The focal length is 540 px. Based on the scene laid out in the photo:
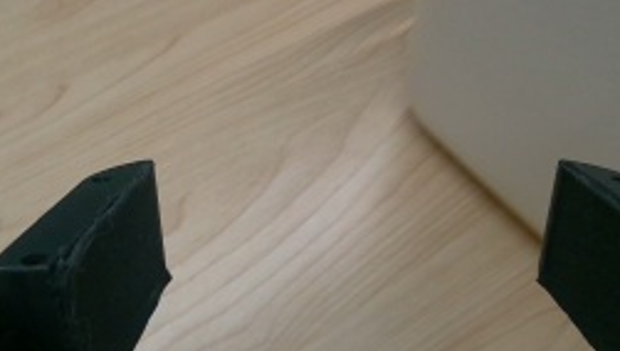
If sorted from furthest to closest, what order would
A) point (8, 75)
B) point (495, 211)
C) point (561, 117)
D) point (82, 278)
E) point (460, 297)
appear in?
point (8, 75) > point (495, 211) > point (460, 297) > point (561, 117) > point (82, 278)

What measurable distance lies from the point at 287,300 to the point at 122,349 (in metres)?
0.12

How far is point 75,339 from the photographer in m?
0.07

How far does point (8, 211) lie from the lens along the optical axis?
0.23 meters

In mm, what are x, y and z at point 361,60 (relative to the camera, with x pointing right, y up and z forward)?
(28, 61, 292)

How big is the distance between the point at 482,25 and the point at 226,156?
0.12m

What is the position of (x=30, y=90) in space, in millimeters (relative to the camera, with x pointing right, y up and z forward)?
(-139, 42, 274)

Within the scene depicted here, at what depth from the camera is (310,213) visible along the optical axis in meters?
0.23

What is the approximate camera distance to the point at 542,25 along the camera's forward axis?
0.568 ft

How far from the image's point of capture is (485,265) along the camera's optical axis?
0.22m

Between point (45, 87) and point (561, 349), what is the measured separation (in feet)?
0.87

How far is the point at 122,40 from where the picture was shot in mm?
298

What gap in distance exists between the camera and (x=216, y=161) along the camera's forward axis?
0.813 ft

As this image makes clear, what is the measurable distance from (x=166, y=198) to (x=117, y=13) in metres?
0.14

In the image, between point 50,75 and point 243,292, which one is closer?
point 243,292

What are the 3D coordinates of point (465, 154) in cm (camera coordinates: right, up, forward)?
(6.9, 0.9, 23.8)

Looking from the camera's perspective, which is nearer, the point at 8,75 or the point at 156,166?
the point at 156,166

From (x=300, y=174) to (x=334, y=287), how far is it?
0.06 metres

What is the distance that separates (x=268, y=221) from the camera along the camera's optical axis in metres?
0.23

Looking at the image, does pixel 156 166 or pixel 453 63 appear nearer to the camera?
pixel 453 63

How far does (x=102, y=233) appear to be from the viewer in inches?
3.23

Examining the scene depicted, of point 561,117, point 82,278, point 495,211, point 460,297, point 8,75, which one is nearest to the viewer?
point 82,278

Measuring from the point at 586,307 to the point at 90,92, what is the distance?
0.25 meters
